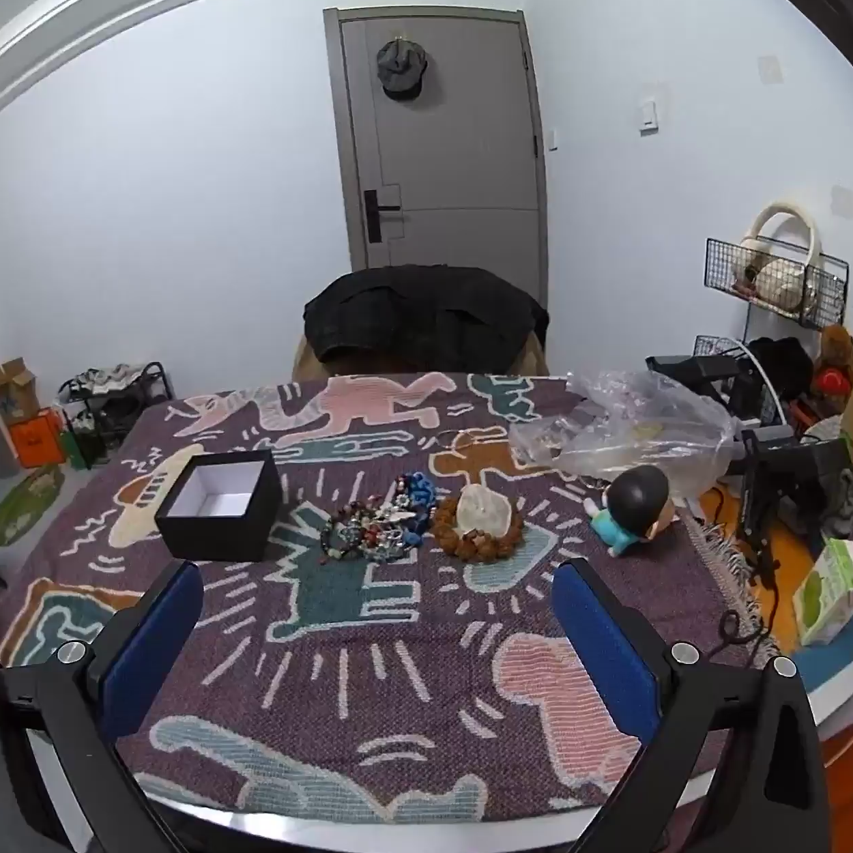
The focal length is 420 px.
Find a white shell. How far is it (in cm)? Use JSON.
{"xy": [484, 510], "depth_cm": 38.7}
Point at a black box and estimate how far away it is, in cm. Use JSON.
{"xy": [215, 495], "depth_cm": 49.3}
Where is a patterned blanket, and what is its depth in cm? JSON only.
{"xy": [420, 689], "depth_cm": 26.7}
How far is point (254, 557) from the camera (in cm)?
39.1
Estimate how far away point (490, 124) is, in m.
1.374
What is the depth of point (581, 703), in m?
0.231
